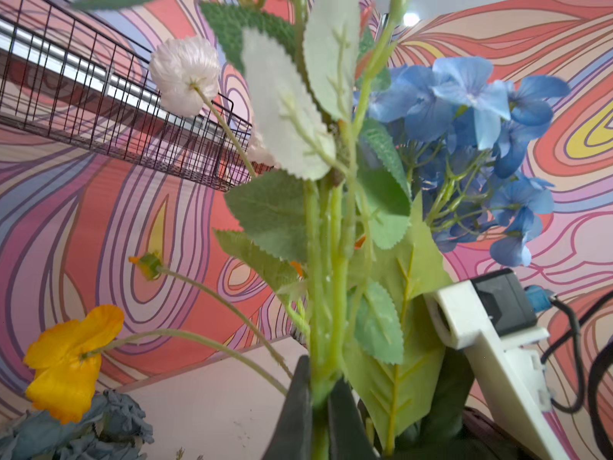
From the camera's point of view, which is nearer: pixel [34, 122] or pixel [612, 296]?

pixel [34, 122]

From the camera's point of view, which is nearer: pixel [577, 260] or pixel [119, 29]?

pixel [119, 29]

From the camera's point of view, which is nearer: pixel [193, 270] or pixel [532, 367]?

pixel [532, 367]

